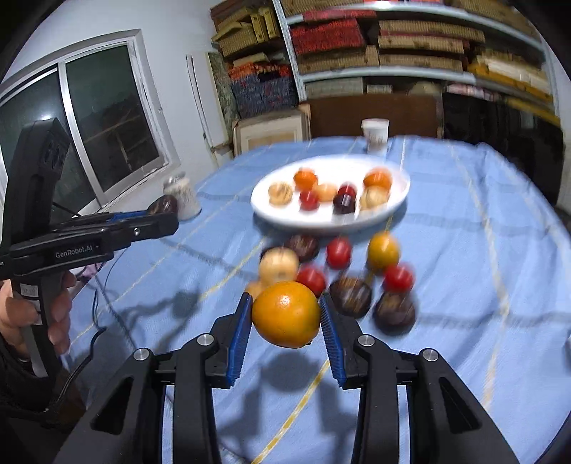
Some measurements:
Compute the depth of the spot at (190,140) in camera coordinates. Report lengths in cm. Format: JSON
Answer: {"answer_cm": 134.5}
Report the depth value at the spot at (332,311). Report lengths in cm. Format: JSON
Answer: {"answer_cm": 10.1}
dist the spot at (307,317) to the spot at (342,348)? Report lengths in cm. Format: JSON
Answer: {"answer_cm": 3.2}
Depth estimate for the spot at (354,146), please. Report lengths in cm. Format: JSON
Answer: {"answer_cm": 59.3}
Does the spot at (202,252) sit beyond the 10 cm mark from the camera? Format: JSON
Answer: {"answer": true}
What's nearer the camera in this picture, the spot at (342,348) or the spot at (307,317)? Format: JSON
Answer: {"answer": "spot at (342,348)"}
